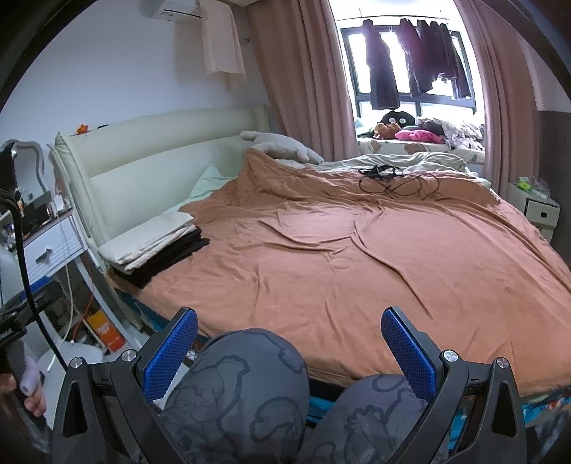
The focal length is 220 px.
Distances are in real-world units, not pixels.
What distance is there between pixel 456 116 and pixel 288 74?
1923 millimetres

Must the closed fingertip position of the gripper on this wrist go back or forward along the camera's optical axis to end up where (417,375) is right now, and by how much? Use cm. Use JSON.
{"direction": "back", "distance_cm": 6.5}

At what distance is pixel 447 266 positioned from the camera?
0.435 m

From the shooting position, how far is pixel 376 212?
77.3 centimetres

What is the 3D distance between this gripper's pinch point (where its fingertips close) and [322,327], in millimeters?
265

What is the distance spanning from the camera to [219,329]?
393mm

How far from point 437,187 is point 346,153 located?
1.028m

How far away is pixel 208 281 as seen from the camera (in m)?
0.531

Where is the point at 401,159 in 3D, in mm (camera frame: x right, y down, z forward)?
(745, -567, 1235)

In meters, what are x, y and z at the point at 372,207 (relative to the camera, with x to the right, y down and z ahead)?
(0.338, -0.151, 0.833)

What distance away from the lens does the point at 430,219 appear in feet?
2.164

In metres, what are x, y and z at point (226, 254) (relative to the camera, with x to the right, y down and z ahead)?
(-0.186, 0.028, 0.640)

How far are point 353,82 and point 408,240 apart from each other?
8.089ft

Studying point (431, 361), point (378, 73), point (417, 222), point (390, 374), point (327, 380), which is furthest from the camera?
point (378, 73)

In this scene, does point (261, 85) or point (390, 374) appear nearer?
point (390, 374)

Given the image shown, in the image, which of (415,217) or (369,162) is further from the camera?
(369,162)

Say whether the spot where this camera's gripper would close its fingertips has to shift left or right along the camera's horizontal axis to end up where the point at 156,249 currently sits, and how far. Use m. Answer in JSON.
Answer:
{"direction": "left", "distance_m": 0.394}

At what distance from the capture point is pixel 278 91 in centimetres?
160.5

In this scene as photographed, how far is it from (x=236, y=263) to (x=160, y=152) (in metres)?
0.950

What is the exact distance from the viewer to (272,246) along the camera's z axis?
0.654 metres

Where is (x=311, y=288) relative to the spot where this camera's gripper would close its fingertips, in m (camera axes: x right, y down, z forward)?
(0.048, 0.055, 0.336)

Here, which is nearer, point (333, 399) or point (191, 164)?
point (333, 399)

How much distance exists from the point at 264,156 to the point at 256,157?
0.050 meters

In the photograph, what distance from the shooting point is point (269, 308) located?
42.6 cm

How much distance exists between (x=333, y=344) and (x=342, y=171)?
0.975 metres

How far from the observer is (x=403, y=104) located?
1.907 metres

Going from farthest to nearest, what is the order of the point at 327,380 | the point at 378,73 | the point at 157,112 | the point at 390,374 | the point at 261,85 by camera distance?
1. the point at 261,85
2. the point at 378,73
3. the point at 157,112
4. the point at 327,380
5. the point at 390,374
